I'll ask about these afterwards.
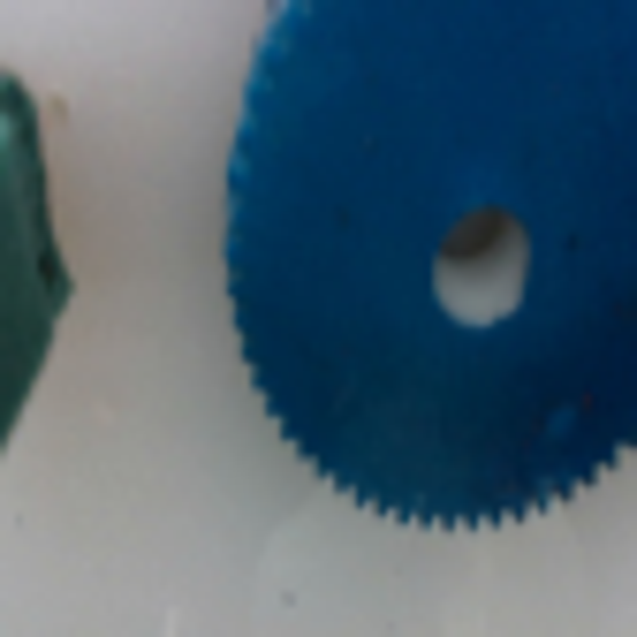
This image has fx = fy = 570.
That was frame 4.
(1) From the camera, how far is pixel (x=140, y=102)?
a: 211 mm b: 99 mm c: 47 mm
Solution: a: 211 mm
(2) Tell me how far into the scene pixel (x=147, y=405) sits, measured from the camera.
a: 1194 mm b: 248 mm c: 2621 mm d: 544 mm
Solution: b: 248 mm
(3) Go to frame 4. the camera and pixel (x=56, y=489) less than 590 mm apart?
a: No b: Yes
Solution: b: Yes
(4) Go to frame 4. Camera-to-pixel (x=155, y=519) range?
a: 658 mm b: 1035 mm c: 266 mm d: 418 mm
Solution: c: 266 mm
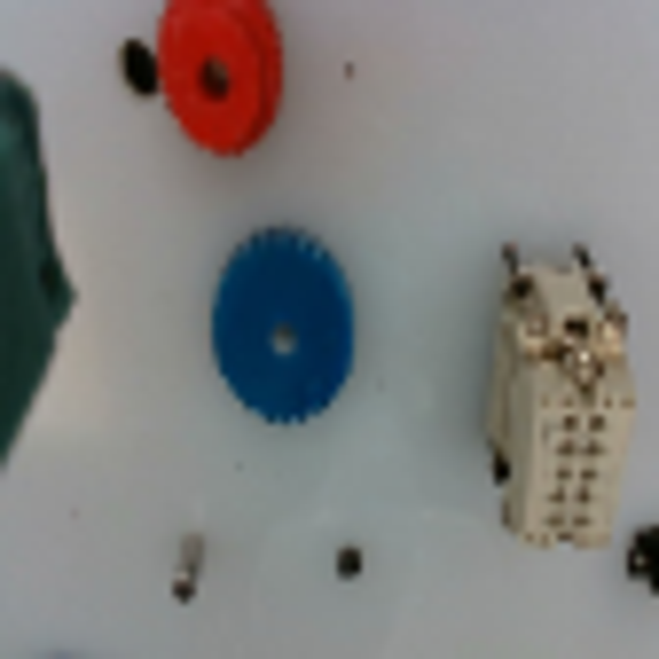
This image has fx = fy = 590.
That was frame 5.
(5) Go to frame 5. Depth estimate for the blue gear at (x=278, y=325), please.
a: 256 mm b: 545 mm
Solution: a: 256 mm
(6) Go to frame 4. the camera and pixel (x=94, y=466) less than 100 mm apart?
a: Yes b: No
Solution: b: No
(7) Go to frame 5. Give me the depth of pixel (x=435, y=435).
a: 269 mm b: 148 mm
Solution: a: 269 mm
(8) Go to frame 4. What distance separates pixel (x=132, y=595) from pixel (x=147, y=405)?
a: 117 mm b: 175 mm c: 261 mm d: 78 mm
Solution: a: 117 mm
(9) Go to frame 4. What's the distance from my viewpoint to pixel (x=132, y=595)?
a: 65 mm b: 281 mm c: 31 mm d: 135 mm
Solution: b: 281 mm
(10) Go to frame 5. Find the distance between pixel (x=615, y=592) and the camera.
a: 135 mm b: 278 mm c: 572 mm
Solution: b: 278 mm
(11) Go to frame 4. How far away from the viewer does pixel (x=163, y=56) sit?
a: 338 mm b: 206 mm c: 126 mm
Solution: b: 206 mm
